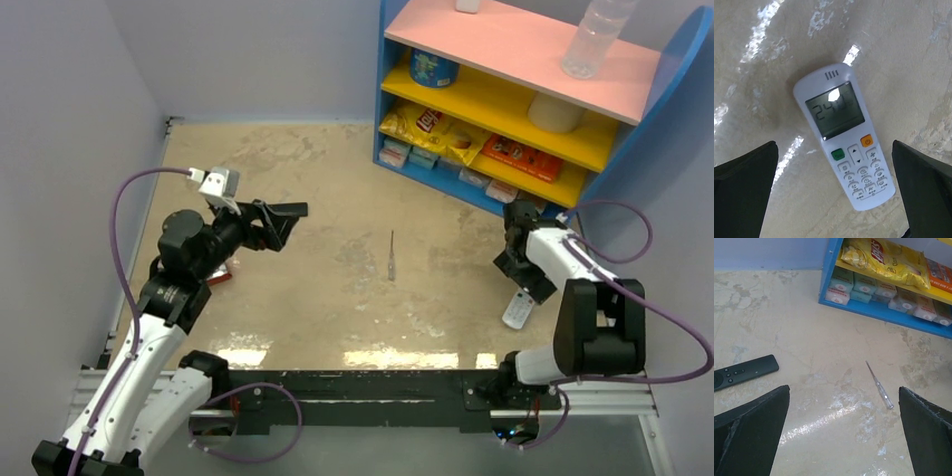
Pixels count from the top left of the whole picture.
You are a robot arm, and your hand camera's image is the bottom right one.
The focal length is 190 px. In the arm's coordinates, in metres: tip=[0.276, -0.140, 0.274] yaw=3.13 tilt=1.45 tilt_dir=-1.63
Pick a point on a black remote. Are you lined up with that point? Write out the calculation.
Black remote: at (734, 375)
Going straight down, the gripper lands at: (800, 447)
Offset right in the picture ~ -0.141 m
Offset up in the picture ~ 0.114 m
Picture right, in the arm's axes = (cos(yaw), sin(yaw)) = (cos(3.13), sin(3.13)) = (-1.000, 0.012)
Picture up, in the arm's axes = (-sin(yaw), cos(yaw)) = (-0.012, -1.000)
Move = offset right * picture right + offset up * picture up = -0.141 * (-1.000, 0.012) + 0.114 * (-0.012, -1.000) = (0.140, -0.116) m
Goal = tip + move = (0.276, -0.140) + (0.140, -0.116) = (0.416, -0.256) m
Distance to move = sqrt(0.140**2 + (-0.116)**2) = 0.182 m
Lined up (within 0.02 m)? 0.182 >= 0.02, so no
